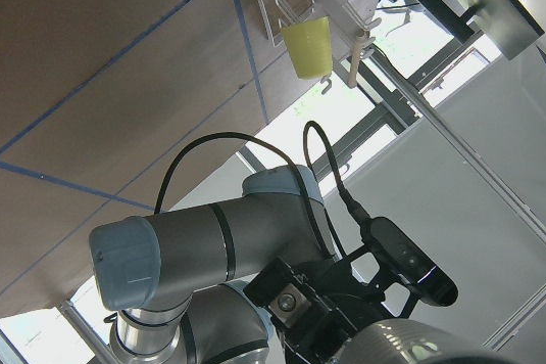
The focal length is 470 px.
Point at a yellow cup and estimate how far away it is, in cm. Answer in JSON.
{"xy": [308, 42], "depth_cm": 70.6}
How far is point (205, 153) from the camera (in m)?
1.210
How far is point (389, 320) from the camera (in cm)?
21.1
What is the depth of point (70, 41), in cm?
52.7
